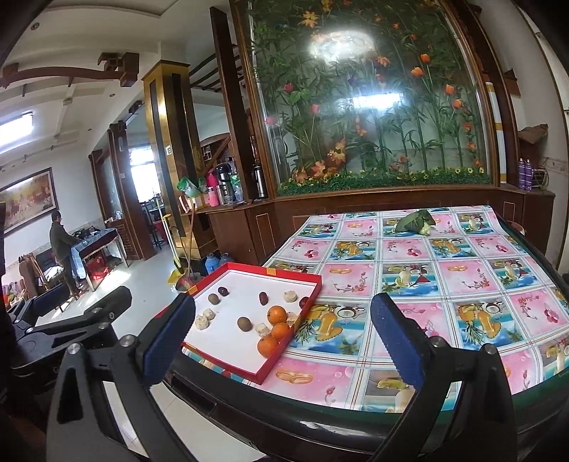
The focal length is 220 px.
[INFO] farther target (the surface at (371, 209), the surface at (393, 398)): the surface at (371, 209)
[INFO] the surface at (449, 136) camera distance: 107.9 centimeters
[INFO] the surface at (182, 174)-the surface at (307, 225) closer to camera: the surface at (307, 225)
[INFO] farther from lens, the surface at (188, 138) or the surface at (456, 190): the surface at (188, 138)
